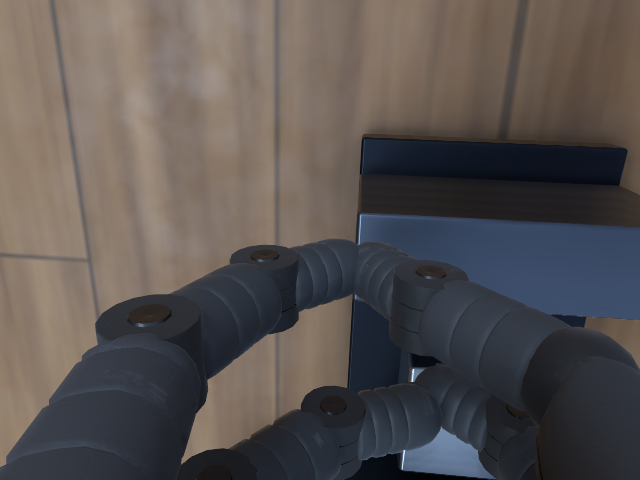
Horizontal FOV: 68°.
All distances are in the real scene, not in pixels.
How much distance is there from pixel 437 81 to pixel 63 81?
0.721 feet

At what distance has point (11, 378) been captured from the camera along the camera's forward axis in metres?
0.362

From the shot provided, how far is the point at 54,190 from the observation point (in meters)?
0.306

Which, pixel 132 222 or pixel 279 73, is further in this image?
pixel 132 222

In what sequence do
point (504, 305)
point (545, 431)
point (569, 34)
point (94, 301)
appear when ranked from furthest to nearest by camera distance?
point (94, 301)
point (569, 34)
point (504, 305)
point (545, 431)

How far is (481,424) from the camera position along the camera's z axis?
118 mm

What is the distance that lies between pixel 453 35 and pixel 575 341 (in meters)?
0.221

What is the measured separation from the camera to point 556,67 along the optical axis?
0.837 ft

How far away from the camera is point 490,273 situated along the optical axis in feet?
0.630

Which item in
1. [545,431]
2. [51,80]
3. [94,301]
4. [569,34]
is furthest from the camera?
[94,301]

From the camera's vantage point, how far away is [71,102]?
0.286m

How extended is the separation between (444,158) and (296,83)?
94 millimetres

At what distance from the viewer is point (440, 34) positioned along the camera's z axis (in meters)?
0.255

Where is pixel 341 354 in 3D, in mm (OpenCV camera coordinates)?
(15, 79, 327)

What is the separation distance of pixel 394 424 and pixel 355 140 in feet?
0.631

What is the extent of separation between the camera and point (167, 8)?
263 millimetres

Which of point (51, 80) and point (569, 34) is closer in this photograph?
point (569, 34)

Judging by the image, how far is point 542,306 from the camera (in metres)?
0.195

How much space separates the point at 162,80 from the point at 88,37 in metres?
0.048

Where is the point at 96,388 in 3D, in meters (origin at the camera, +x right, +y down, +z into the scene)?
(-0.030, 0.020, 0.063)

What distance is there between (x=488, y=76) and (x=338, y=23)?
87 mm

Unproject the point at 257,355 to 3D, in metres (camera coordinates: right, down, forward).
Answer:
(-0.044, 0.082, 0.334)
